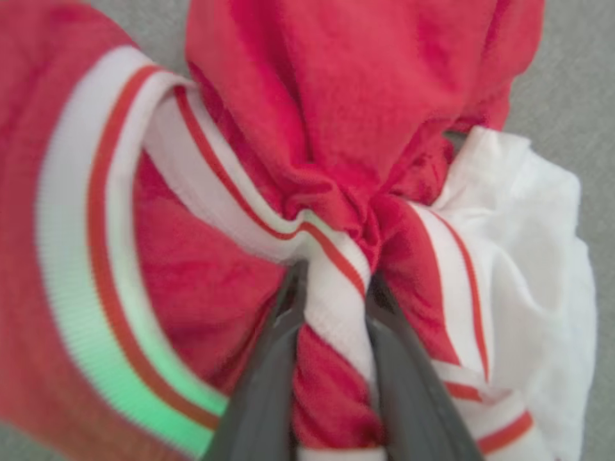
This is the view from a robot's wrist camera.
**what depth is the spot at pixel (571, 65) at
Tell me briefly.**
It's roughly 5.1 in from the lens.

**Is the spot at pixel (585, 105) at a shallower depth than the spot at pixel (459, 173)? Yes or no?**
No.

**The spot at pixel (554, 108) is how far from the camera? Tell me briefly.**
Maybe 5.0 in.

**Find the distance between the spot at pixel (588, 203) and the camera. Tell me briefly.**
That's 5.0 in.

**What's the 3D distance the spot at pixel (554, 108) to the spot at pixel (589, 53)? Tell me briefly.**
About 1.5 in apart.

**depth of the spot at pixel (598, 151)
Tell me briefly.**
Close to 5.0 in.

